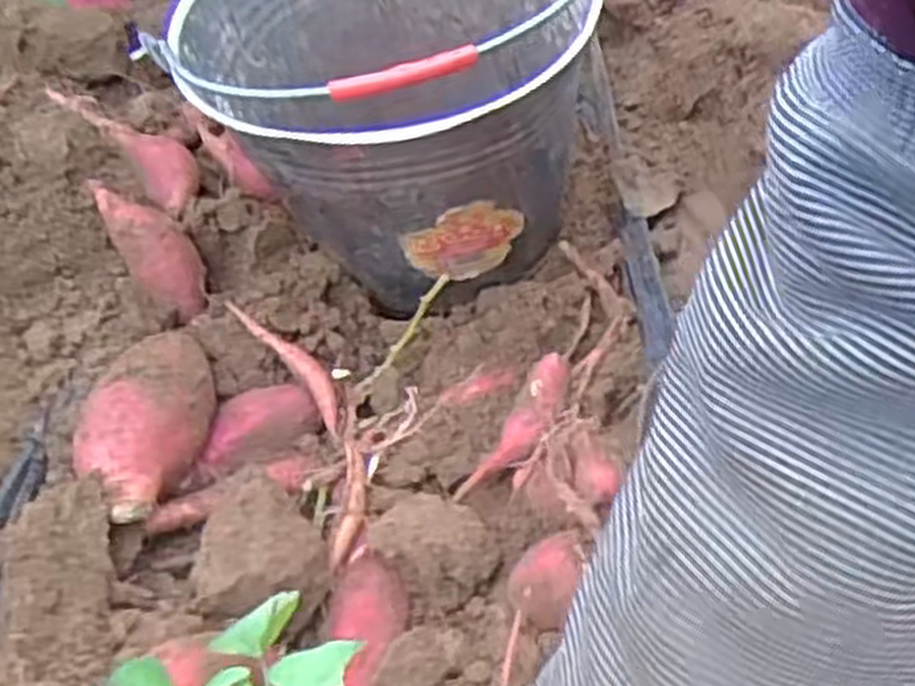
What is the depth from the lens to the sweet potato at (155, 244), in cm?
79.6
